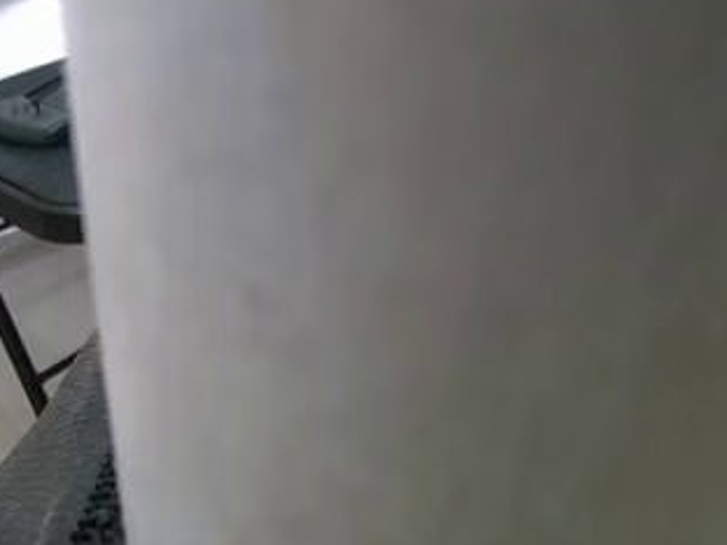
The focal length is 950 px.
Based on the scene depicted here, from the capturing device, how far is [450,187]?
0.04 metres

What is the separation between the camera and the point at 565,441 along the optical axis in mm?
49

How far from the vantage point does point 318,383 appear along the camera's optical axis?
0.05 metres

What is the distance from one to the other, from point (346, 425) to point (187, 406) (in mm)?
10

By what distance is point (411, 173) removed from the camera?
0.138 feet

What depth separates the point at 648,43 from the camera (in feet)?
0.12

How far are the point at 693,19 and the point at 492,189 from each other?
0.036 ft

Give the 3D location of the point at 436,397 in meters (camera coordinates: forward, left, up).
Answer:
(0.049, -0.004, -0.006)

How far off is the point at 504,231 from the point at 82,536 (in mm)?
41

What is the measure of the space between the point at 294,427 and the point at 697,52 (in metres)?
0.03

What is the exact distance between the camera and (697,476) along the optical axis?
0.05 m

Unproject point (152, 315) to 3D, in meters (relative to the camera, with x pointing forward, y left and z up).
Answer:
(0.054, 0.012, -0.003)

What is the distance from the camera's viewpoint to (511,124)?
41 mm

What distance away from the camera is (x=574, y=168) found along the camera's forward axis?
0.04 metres

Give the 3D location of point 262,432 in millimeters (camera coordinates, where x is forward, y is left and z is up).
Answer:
(53, 6, -9)

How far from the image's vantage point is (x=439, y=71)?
0.130ft

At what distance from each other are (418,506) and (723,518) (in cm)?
1.6
